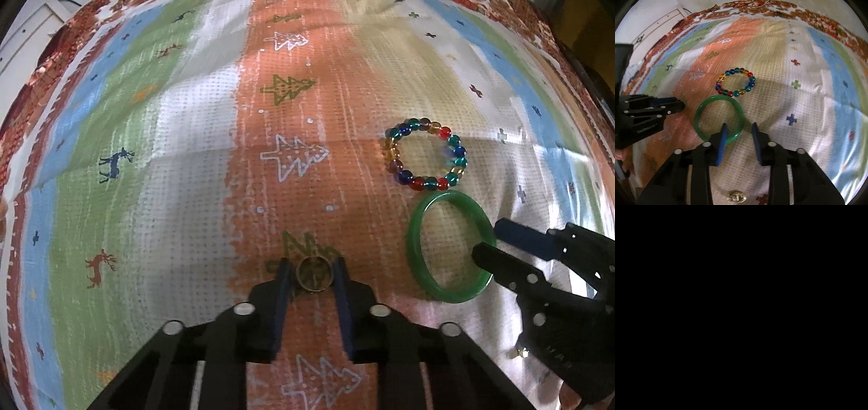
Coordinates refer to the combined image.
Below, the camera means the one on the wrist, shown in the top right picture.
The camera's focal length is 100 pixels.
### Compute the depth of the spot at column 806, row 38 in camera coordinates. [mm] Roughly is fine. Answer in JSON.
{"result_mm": 204}

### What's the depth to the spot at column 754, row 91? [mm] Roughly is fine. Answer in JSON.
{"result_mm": 142}

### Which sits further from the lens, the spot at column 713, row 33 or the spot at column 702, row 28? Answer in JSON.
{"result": "spot at column 702, row 28"}

